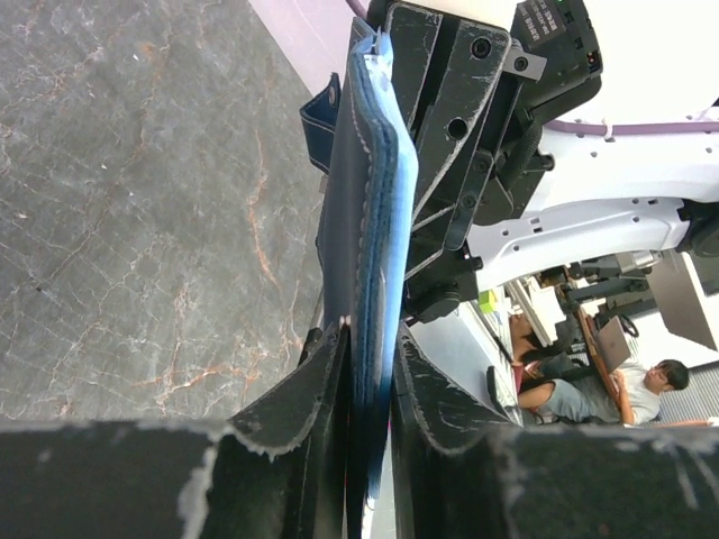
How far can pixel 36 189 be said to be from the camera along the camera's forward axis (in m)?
0.284

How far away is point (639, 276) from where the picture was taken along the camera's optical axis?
4.415 ft

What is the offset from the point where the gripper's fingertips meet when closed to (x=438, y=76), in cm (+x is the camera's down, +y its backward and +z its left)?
(-9.7, -4.7, -2.9)

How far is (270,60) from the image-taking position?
23.93 inches

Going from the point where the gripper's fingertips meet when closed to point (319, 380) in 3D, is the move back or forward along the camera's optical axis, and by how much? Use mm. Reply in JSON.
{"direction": "back", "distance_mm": 51}

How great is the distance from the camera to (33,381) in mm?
245

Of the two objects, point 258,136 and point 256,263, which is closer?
point 256,263

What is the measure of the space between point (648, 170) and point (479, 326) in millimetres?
620

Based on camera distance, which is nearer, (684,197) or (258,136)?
(684,197)

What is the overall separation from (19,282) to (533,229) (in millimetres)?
388

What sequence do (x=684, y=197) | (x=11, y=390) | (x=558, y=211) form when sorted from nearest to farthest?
(x=11, y=390) < (x=684, y=197) < (x=558, y=211)

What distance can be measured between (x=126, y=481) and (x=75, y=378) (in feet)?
0.886

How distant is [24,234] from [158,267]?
0.279ft

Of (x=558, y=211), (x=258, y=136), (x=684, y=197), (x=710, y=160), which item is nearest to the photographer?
(x=710, y=160)

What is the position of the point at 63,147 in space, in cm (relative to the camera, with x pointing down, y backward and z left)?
(-7.7, -30.9, 18.6)

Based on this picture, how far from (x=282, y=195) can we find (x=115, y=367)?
0.270 metres

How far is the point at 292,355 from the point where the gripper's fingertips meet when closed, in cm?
29.0

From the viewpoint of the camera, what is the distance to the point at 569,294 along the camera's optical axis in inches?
57.93

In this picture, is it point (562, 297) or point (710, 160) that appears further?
point (562, 297)

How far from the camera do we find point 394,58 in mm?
194

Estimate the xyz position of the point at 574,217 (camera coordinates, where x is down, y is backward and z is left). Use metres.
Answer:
(-0.048, -0.436, -0.197)

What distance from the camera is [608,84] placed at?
0.656m

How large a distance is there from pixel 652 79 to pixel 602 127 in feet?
1.278

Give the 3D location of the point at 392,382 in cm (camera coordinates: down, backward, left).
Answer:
(2.3, -9.8, -0.7)

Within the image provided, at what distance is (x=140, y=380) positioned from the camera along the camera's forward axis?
0.295 meters

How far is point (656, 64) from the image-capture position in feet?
2.058

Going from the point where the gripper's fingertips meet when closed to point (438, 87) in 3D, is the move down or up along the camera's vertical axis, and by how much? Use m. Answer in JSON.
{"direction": "up", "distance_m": 0.093}
